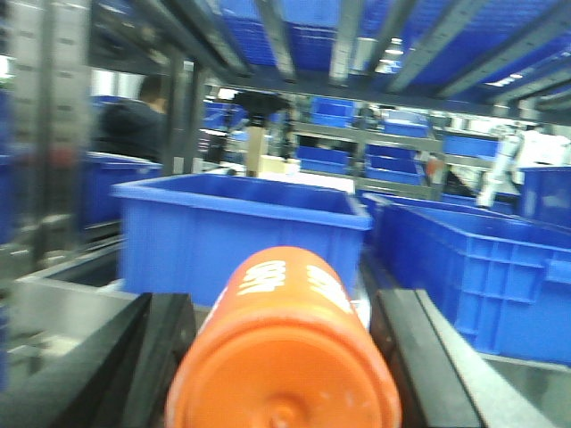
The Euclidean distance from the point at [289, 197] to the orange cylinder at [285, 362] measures 0.927 m.
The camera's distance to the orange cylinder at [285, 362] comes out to 0.083 m.
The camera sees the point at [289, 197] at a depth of 1.009 m.
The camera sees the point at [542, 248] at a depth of 0.550 m.
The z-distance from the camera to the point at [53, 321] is 0.620 m.
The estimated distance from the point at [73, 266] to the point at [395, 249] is 0.621 m.
